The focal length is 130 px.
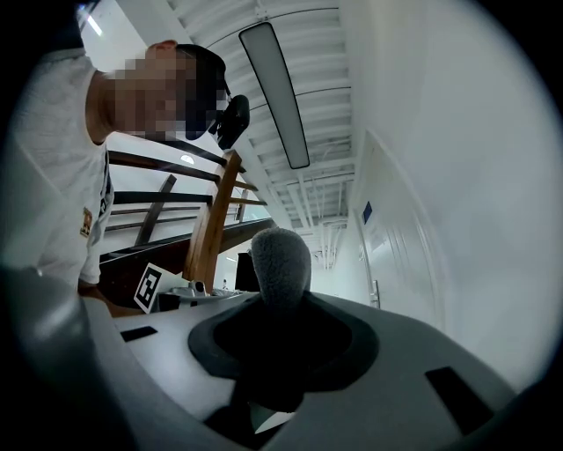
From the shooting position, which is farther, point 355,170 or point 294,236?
point 355,170

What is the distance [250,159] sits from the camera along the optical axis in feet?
4.648

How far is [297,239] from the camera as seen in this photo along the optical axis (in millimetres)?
100

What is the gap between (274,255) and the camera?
0.302 feet

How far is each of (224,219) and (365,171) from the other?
4.344 ft

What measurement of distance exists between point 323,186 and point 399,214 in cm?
121.1

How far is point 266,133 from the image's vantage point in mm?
1311

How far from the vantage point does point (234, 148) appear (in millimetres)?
1200

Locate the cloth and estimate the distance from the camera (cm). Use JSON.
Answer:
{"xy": [282, 263], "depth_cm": 9.1}

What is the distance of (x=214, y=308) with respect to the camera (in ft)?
0.218

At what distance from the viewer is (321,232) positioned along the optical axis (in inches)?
108.69

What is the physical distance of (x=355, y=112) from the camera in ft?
2.962

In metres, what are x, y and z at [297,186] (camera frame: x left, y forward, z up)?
(-0.171, 1.700, 0.533)

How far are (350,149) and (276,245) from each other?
178.9cm

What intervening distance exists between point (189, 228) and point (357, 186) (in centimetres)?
268.0

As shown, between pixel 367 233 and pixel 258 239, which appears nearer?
pixel 258 239

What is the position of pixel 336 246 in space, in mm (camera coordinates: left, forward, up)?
(-1473, 3615, -559)

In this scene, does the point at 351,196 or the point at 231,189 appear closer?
the point at 231,189
